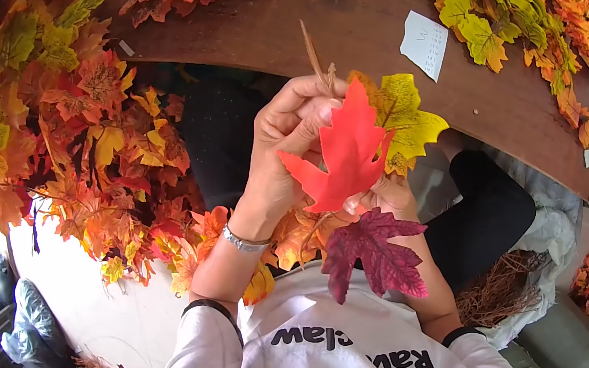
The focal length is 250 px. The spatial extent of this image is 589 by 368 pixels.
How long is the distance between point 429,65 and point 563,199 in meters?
0.671

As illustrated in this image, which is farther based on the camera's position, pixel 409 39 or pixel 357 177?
pixel 409 39

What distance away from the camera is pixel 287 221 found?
278 mm

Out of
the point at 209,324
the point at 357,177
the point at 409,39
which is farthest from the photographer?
the point at 409,39

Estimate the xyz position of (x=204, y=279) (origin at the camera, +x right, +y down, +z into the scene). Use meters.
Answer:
(-0.120, 0.120, 0.291)

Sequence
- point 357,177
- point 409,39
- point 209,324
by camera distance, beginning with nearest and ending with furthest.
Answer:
1. point 357,177
2. point 209,324
3. point 409,39

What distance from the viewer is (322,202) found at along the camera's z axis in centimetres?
18.0

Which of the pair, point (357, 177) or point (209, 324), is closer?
point (357, 177)

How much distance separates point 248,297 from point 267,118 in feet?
0.971

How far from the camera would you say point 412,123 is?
189 mm

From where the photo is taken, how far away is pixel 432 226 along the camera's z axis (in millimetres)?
421

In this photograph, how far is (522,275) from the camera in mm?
597

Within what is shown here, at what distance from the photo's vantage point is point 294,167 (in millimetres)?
173

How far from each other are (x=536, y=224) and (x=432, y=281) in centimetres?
48.3

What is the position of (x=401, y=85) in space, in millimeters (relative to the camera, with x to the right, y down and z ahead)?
(81, -78, 171)

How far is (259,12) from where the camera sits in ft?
0.924

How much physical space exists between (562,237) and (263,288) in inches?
30.71

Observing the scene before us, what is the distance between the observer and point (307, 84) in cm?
16.9

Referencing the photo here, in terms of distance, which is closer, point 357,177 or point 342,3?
point 357,177

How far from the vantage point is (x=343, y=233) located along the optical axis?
20.1 cm

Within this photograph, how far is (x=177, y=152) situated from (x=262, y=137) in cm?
27.0

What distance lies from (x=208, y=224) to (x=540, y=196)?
0.800 meters

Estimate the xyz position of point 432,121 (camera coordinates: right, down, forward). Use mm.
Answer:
(109, -52, 175)
